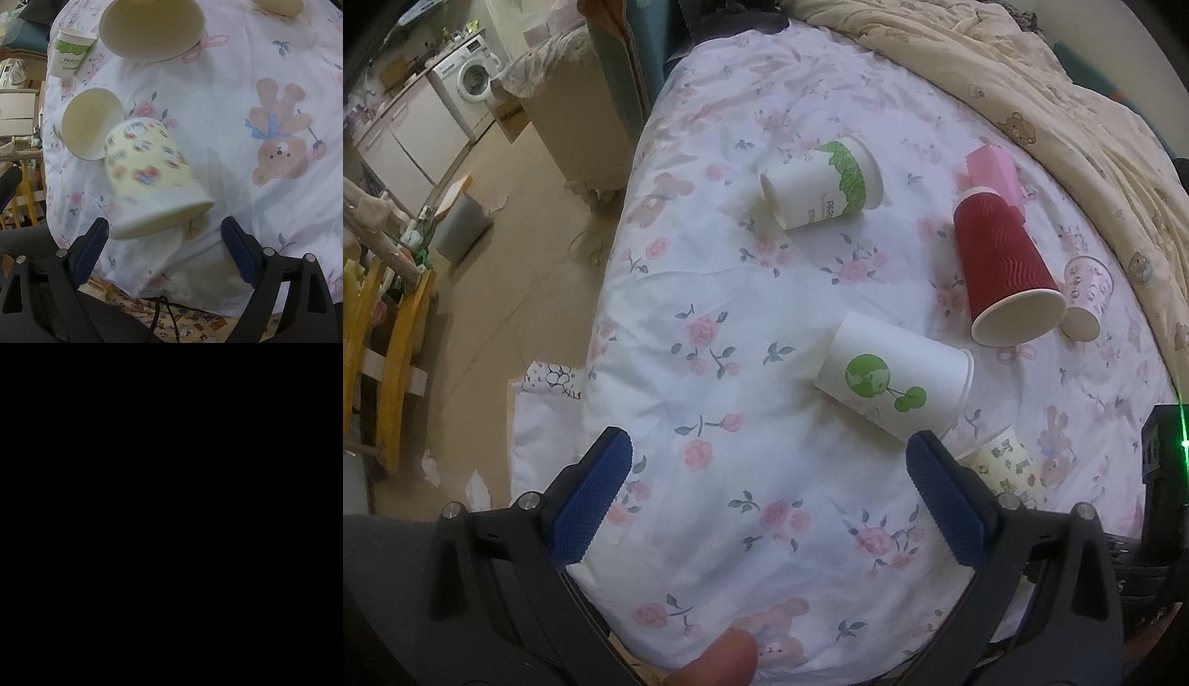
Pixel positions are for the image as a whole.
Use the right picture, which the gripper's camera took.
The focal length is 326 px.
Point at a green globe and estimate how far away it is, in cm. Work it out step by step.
Position in the image: (867, 375)
Endpoints: (857, 356), (877, 395)
Size in the image = sqrt((877 - 857)**2 + (395 - 356)**2) = 44 px
Physical size ~ 2.4 cm
Depth = focal length * physical size / size in the image = 326 * 2.4 / 44 = 17.8 cm
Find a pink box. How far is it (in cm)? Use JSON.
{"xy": [994, 168], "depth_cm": 25.8}
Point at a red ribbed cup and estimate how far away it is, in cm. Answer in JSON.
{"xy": [1003, 269], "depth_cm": 18.8}
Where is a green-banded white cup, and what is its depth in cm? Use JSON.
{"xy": [822, 185], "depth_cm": 22.1}
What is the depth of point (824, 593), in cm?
16.1
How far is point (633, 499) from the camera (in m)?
0.16
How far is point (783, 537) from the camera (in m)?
0.17
